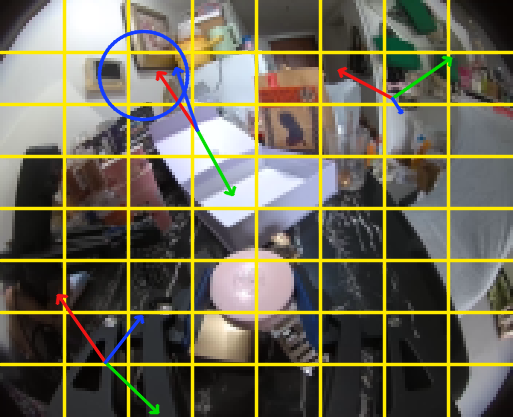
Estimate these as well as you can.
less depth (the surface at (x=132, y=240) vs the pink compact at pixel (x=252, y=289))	pink compact at pixel (x=252, y=289)
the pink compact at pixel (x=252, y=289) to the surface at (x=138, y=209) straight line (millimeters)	291
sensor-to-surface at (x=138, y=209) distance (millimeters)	307
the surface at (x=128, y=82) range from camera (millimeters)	597
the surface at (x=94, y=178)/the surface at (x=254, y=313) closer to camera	surface at (x=254, y=313)
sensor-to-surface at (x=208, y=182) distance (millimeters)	427
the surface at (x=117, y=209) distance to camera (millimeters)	371
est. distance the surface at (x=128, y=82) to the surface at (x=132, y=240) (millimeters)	892
